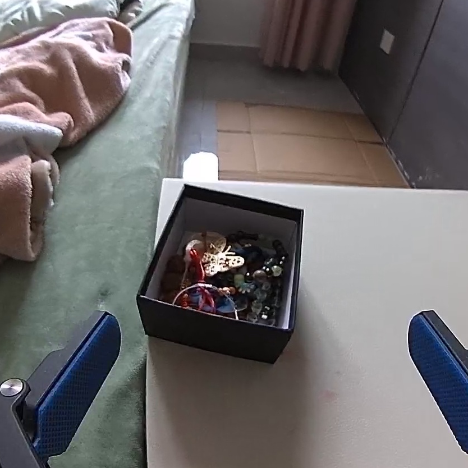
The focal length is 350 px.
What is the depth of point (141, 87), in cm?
51.9
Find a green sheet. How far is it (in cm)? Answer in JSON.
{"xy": [14, 319], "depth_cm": 22.4}
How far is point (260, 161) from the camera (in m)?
1.15
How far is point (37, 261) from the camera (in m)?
0.27
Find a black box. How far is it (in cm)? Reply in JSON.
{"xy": [226, 213], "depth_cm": 28.6}
